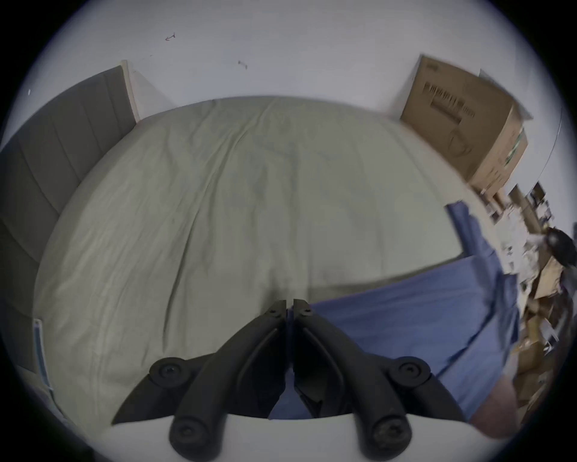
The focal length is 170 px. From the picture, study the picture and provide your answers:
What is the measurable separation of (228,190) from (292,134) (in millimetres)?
238

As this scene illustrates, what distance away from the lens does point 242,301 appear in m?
0.16

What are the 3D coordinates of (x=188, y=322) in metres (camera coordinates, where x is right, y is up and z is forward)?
(-0.100, -0.090, 0.135)

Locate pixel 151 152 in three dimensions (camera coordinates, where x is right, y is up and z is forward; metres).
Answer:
(-0.345, 0.200, 0.307)

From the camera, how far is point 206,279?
0.535 feet

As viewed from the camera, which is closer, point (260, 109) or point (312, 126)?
point (312, 126)

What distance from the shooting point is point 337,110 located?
58.1cm

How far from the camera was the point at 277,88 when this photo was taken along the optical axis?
622 mm

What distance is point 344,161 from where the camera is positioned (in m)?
0.32

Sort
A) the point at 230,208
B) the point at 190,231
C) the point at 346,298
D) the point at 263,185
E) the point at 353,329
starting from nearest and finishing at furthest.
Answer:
the point at 353,329, the point at 346,298, the point at 190,231, the point at 230,208, the point at 263,185

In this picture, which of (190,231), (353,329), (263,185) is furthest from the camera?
(263,185)

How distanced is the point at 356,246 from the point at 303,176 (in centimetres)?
14.2

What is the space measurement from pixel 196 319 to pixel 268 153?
0.961ft

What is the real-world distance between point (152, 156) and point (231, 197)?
0.936 feet

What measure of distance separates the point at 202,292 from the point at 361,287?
173 mm

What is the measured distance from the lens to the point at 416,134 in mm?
652

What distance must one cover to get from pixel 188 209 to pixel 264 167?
142 mm

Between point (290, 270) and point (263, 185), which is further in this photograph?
point (263, 185)

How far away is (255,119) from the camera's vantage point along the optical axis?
1.371ft

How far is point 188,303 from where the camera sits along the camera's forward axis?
146 mm

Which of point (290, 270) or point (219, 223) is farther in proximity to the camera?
point (219, 223)

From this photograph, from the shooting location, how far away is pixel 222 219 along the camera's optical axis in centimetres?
20.8

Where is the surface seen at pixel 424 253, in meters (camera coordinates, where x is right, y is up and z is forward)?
(0.212, -0.034, 0.211)
